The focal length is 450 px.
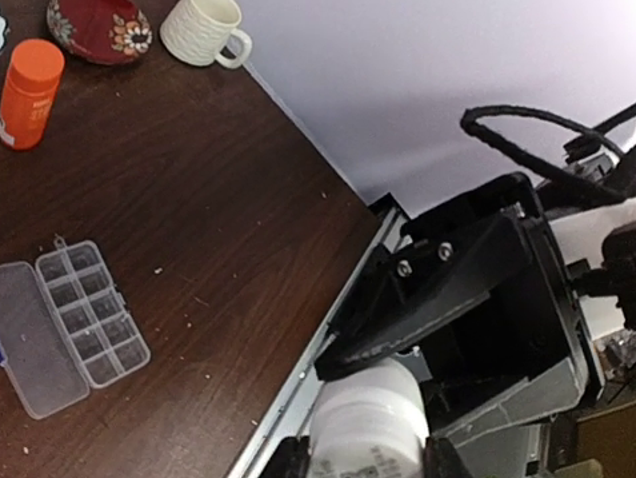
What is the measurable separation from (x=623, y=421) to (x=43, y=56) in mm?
3333

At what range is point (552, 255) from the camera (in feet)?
0.493

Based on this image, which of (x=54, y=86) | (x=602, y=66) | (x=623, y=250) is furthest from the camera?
(x=602, y=66)

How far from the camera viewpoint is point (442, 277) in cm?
13.0

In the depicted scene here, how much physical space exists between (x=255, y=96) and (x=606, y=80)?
53.3cm

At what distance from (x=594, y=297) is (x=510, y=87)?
0.544 m

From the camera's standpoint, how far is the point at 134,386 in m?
0.377

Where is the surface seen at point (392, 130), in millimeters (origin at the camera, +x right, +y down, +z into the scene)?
(121, -179, 715)

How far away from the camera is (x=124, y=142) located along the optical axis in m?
0.485

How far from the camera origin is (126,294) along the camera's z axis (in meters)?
0.414

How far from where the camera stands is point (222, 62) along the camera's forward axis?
2.088 ft

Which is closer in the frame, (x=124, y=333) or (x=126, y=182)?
(x=124, y=333)

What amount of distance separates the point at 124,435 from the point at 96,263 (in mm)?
161

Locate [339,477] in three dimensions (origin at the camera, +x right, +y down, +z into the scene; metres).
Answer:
(0.004, 0.049, 0.084)

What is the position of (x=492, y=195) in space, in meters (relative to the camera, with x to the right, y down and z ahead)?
(0.068, -0.017, 0.165)

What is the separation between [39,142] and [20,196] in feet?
0.226

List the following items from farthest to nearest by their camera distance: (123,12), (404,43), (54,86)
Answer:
(404,43) > (123,12) > (54,86)

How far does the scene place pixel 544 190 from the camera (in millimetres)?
252

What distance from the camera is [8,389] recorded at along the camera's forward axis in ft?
0.985

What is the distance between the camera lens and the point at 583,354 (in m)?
0.151

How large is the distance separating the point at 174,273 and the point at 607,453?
3023 mm

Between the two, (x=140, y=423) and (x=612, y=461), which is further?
(x=612, y=461)

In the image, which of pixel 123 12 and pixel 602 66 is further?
pixel 123 12
